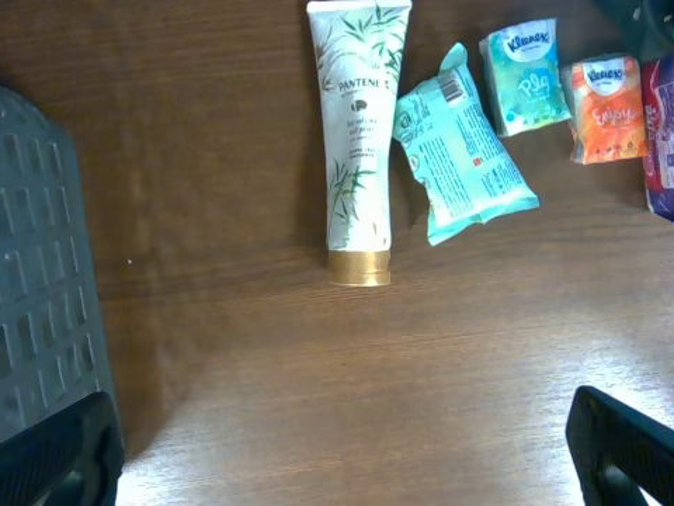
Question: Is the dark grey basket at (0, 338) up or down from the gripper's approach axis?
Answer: down

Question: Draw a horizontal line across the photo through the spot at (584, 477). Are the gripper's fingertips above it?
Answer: yes

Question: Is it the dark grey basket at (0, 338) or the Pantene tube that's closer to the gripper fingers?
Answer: the dark grey basket

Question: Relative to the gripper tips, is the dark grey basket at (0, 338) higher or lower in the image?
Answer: higher

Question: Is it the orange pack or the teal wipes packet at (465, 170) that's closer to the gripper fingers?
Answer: the teal wipes packet

